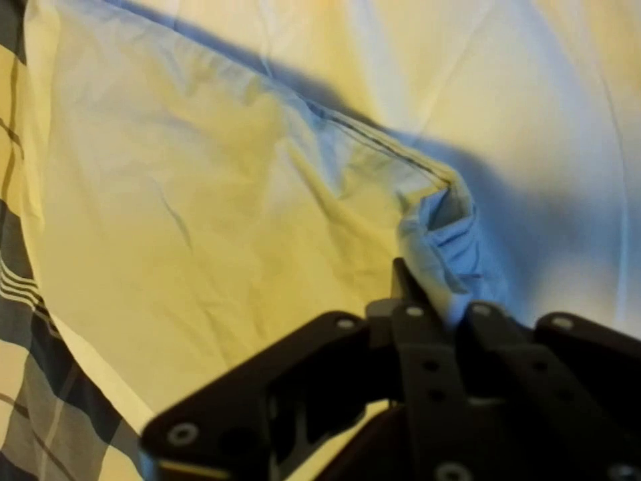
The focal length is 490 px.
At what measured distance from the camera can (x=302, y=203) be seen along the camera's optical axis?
230 millimetres

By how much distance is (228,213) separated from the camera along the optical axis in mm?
264

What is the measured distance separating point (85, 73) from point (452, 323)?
0.898 feet

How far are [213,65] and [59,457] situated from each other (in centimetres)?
51.3

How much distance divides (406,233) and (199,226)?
150mm

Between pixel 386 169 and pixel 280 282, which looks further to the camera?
pixel 280 282

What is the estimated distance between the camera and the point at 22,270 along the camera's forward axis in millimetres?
527

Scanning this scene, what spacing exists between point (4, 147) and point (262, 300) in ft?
1.30

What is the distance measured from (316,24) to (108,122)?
140 mm

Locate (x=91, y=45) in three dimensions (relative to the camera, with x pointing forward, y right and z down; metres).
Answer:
(0.292, -0.135, -0.115)

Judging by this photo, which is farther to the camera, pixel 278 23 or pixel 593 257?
pixel 278 23

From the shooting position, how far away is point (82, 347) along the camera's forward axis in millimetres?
396

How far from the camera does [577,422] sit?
3.13 inches

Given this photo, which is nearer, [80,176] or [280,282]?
[280,282]

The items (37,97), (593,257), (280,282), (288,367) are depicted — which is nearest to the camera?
(288,367)

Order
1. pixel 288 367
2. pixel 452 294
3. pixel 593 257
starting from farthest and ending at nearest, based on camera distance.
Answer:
pixel 593 257 > pixel 452 294 > pixel 288 367

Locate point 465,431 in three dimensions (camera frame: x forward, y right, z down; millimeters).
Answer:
(78, 23, 30)

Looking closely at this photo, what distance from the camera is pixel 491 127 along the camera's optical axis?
8.41 inches

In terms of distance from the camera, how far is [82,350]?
1.310 feet

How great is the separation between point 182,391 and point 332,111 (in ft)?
0.67

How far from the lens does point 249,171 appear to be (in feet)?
0.82

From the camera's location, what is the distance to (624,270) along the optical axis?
19.3 centimetres

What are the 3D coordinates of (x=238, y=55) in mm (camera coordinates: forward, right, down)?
(275, -46, -103)
